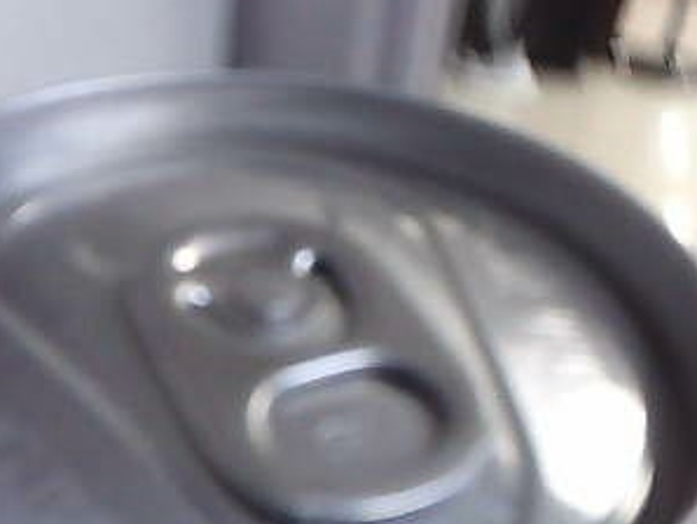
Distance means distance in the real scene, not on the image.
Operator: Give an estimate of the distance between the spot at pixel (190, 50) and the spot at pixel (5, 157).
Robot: About 55.0 centimeters.
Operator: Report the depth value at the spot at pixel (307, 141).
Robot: About 17.6 centimeters.
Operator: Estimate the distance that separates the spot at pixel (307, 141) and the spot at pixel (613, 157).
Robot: About 280.7 centimeters.
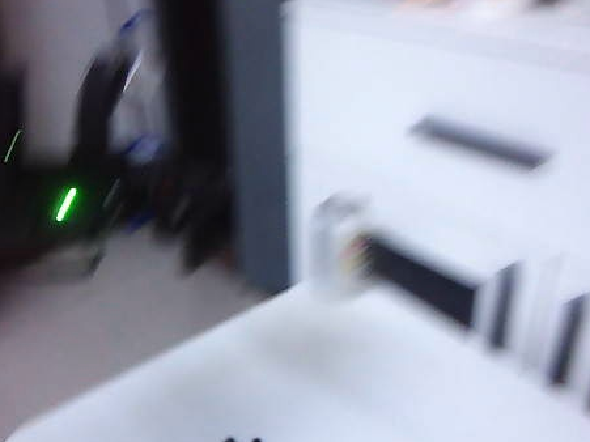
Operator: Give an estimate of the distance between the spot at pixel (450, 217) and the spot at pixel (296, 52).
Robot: About 29.7 centimeters.
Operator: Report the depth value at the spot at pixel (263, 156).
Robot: About 174.2 centimeters.
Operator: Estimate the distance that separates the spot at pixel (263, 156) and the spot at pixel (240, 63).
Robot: About 27.5 centimeters.
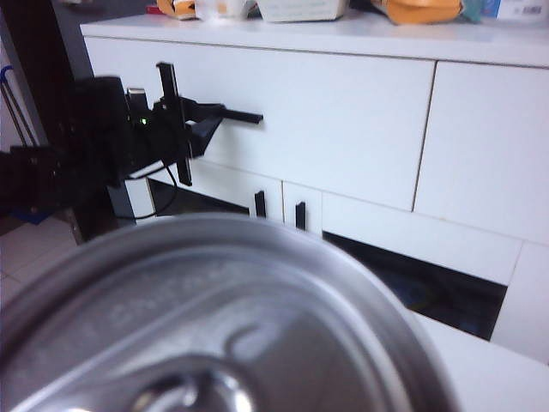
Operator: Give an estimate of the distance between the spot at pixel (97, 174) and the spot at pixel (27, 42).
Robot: About 137.6 centimeters.
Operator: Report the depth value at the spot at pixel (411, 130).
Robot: About 46.0 centimeters.
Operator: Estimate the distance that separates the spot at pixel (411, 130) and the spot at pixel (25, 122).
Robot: About 228.6 centimeters.
